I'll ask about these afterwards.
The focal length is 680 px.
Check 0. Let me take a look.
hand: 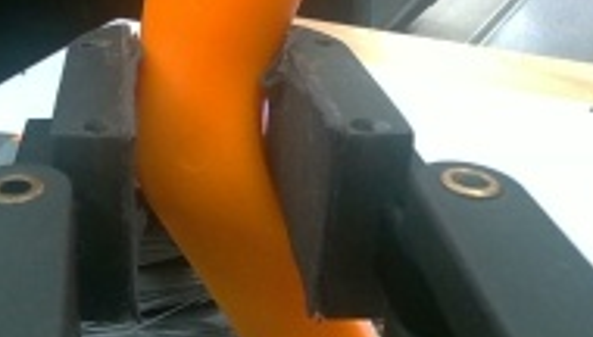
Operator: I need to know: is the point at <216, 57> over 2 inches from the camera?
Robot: yep
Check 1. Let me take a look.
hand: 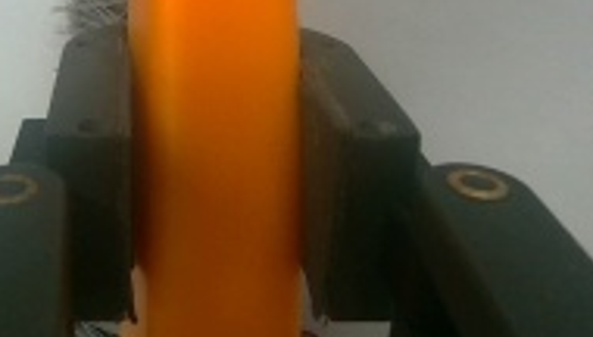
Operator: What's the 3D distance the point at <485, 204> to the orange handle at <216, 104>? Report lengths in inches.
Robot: 1.2 inches
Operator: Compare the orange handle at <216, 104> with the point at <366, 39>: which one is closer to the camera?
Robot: the orange handle at <216, 104>
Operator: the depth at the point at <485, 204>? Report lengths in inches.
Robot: 3.0 inches
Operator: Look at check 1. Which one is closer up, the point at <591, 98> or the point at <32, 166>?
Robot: the point at <32, 166>
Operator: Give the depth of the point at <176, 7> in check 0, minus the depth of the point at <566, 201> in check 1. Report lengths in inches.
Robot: -1.7 inches
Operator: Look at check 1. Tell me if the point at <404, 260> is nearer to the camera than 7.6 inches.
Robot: yep
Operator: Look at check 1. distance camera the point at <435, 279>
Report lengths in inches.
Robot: 2.9 inches
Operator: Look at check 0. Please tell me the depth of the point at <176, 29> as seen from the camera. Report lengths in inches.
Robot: 3.5 inches
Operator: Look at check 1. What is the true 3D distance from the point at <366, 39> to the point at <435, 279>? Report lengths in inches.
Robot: 2.9 inches
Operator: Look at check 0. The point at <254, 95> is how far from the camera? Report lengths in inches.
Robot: 3.8 inches
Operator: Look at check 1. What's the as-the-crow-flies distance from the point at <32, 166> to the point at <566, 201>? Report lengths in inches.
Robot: 3.7 inches
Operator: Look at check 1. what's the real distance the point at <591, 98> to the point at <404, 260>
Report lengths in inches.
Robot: 2.7 inches
